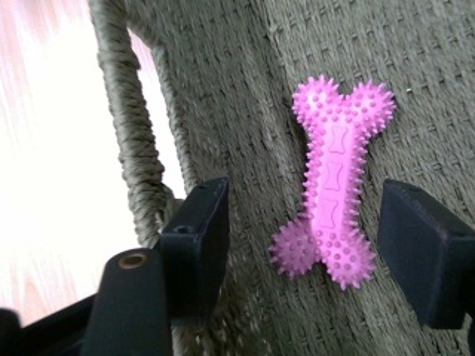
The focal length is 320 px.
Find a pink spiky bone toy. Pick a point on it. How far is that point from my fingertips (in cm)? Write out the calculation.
Where the fingertips would meet: pixel (298, 196), depth ≈ 11.2 cm
Pink spiky bone toy: pixel (342, 119), depth ≈ 18.2 cm
Ahead = object depth − fingertip depth = 18.2 − 11.2 = 7.0 cm
Right of the fingertips ≈ 3.0 cm
Down from the fingertips ≈ -3.9 cm
Straight-line distance = √(ahead² + right² + down²) = √(7.0² + 3.0² + (-3.9)²) = 8.6 cm
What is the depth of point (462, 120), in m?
0.198
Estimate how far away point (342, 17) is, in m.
0.219
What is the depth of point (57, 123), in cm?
25.3
